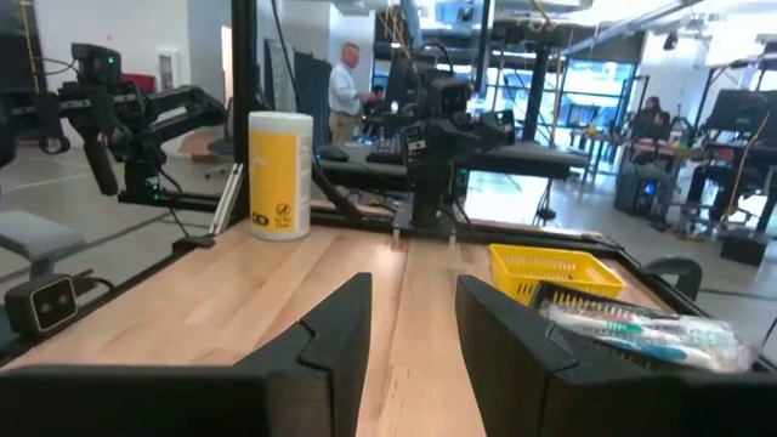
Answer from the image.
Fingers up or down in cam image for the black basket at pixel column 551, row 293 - Down
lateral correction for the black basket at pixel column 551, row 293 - Right
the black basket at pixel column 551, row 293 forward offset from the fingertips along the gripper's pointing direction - 32 centimeters
